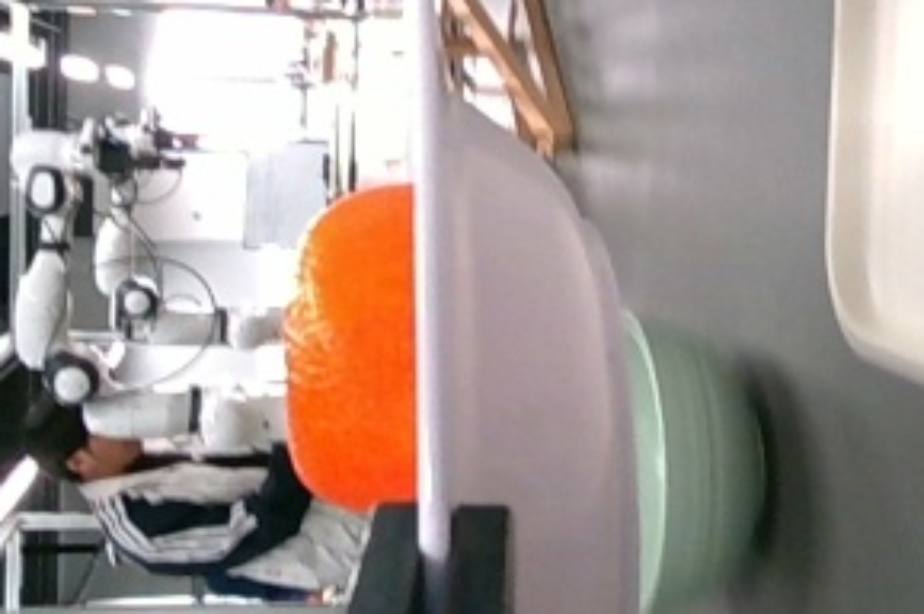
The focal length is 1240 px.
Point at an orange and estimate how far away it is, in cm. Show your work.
Position in the image: (350, 353)
Endpoints: (350, 196), (350, 506)
Size in the image = 506 - 196 = 310 px
Physical size ~ 5.7 cm
Depth = focal length * physical size / size in the image = 1240 * 5.7 / 310 = 22.8 cm
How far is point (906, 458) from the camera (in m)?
0.411
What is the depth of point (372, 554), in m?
0.144
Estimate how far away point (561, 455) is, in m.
0.173
